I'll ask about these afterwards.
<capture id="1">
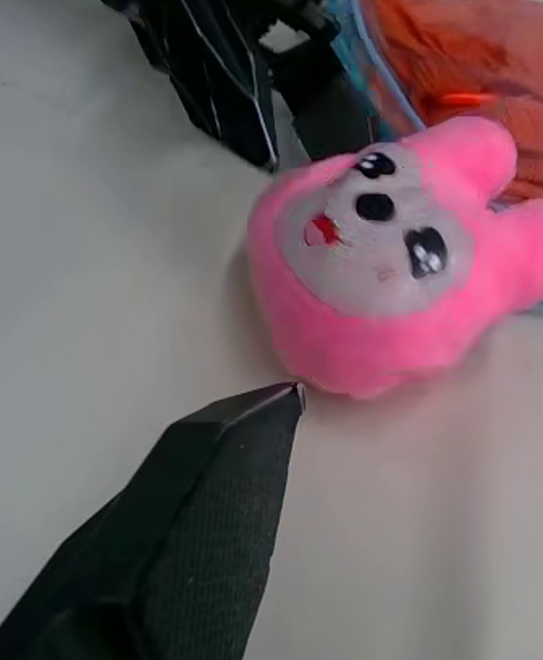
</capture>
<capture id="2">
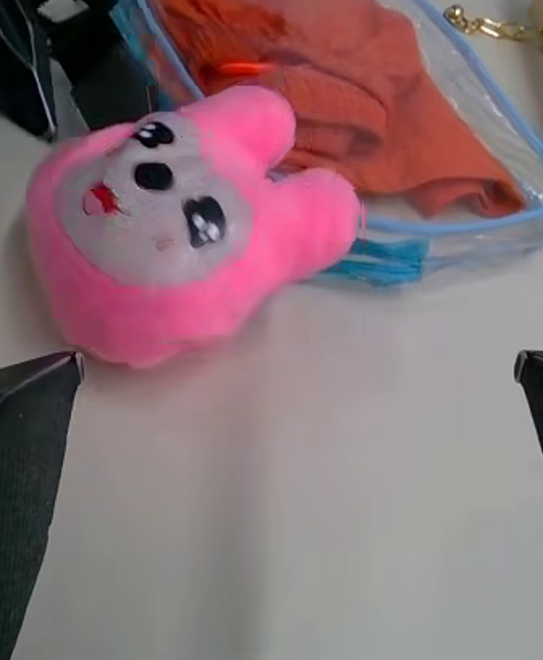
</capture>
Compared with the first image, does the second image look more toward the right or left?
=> right
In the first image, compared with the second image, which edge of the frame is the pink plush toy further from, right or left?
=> left
